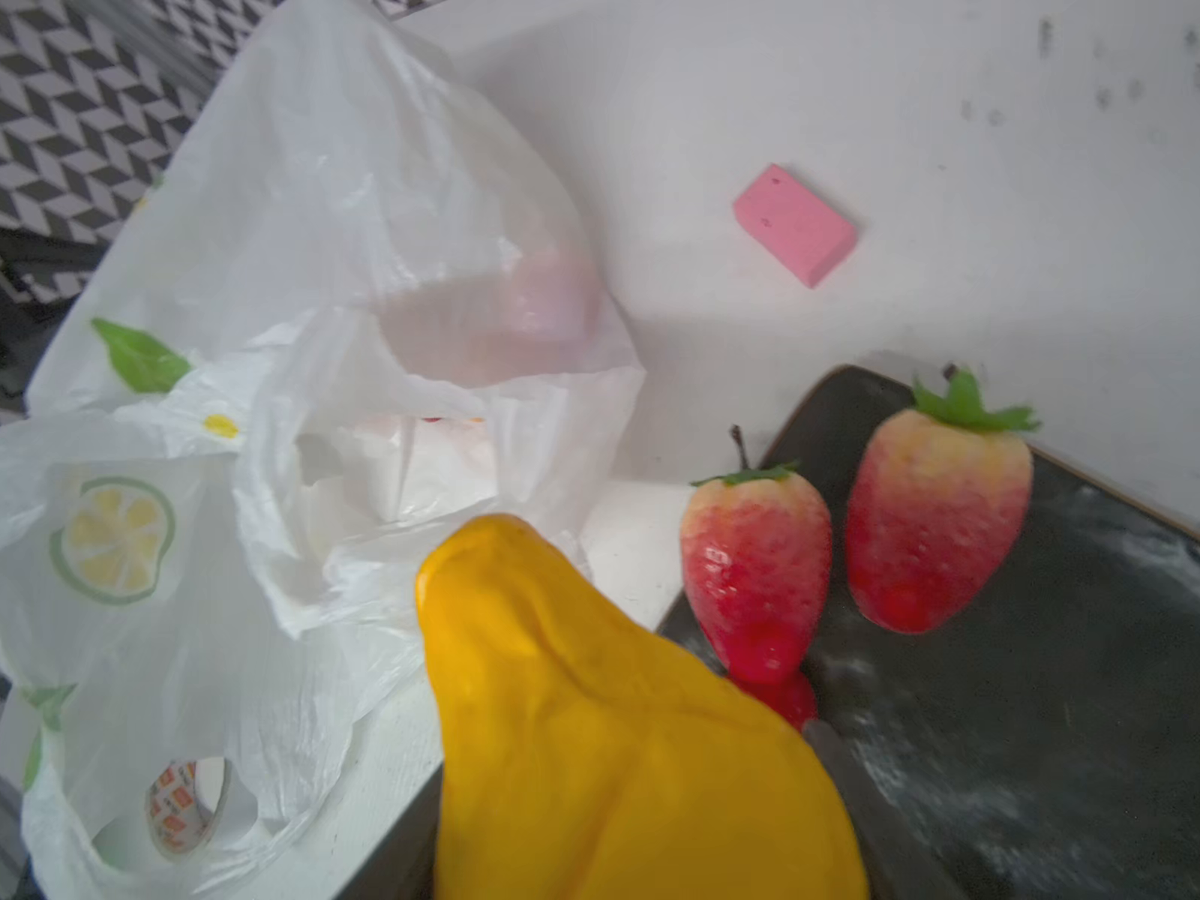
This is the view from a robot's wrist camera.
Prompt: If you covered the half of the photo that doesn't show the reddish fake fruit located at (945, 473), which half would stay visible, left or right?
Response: right

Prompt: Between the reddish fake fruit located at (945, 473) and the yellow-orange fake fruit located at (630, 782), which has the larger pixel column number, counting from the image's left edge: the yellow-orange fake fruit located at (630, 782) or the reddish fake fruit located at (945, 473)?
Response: the reddish fake fruit

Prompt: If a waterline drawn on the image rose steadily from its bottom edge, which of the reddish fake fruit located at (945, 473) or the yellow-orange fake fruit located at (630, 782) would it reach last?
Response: the reddish fake fruit

